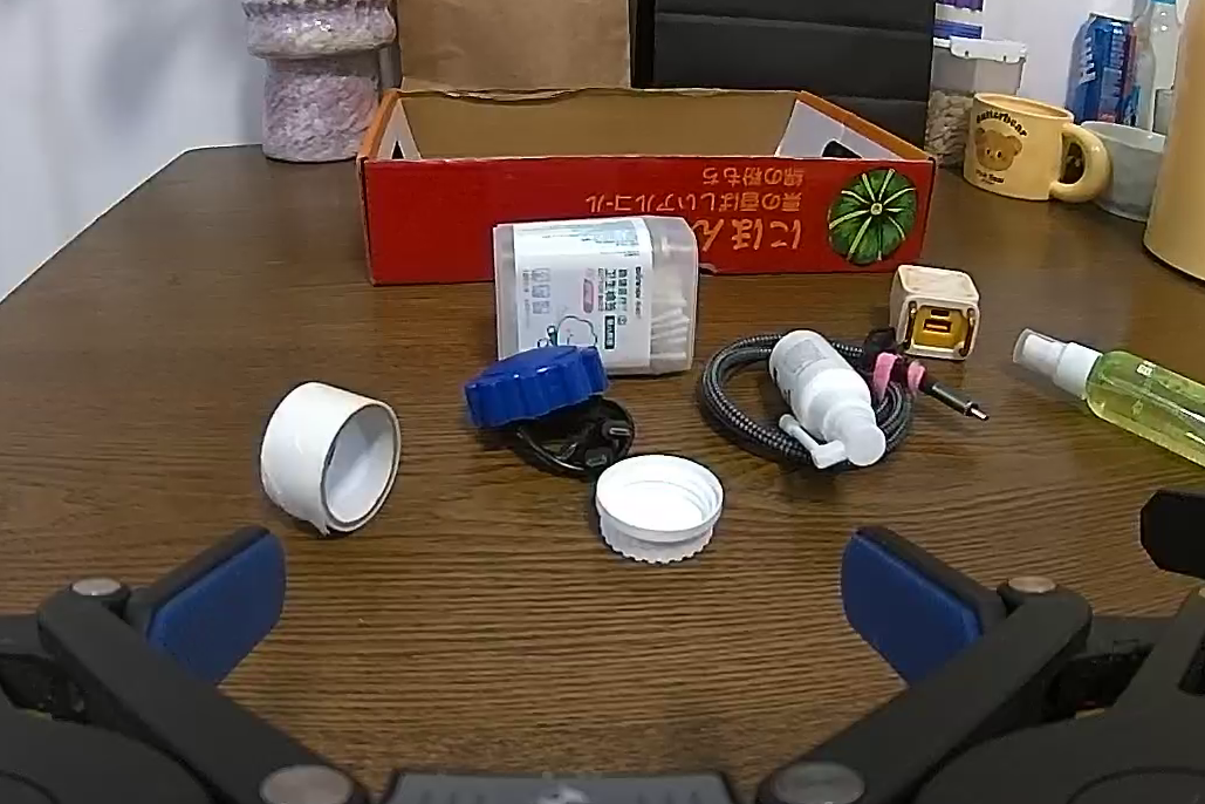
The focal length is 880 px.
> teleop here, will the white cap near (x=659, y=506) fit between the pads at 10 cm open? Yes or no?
Yes
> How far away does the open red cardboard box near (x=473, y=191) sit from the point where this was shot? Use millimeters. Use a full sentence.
In this image, the depth of the open red cardboard box near (x=473, y=191) is roughly 458 mm.
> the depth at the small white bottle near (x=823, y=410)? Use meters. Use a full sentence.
The distance between the lens and the small white bottle near (x=823, y=410) is 0.299 m.
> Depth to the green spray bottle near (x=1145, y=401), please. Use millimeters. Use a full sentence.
The range from the camera to the green spray bottle near (x=1145, y=401) is 322 mm.
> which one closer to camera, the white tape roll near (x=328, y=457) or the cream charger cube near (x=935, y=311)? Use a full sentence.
Of the white tape roll near (x=328, y=457) and the cream charger cube near (x=935, y=311), the camera is closer to the white tape roll.
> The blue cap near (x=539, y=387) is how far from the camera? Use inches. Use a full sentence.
Seen from the camera, the blue cap near (x=539, y=387) lies at a depth of 12.3 in.
